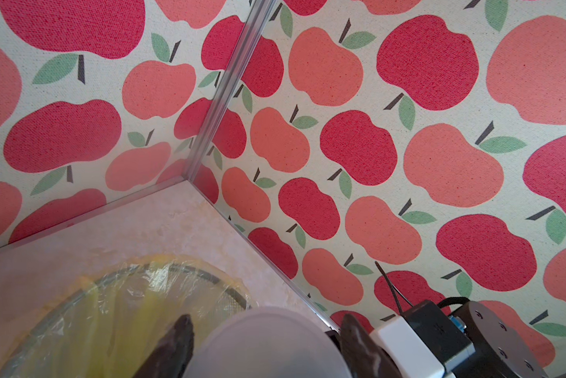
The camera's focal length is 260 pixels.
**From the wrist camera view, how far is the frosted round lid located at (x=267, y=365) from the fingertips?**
It's 2.1 centimeters.

